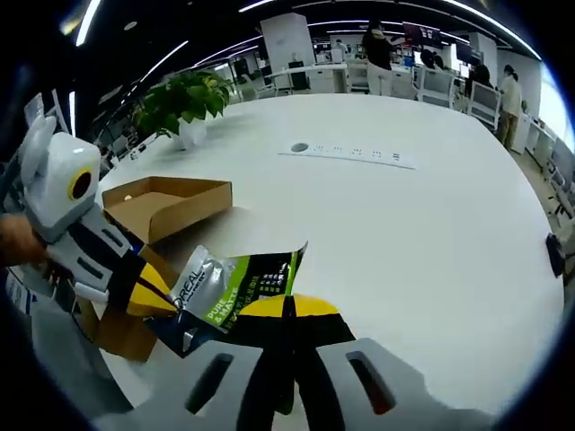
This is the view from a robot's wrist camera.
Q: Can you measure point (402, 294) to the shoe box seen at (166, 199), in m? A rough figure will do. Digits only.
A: 0.43
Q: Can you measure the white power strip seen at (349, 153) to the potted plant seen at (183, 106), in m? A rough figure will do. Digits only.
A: 0.52
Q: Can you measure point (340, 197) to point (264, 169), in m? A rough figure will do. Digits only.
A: 0.17
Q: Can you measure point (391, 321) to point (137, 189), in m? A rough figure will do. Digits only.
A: 0.56
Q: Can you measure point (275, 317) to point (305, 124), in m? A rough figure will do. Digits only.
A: 0.53
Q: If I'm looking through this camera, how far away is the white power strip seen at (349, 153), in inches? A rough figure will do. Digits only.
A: 14
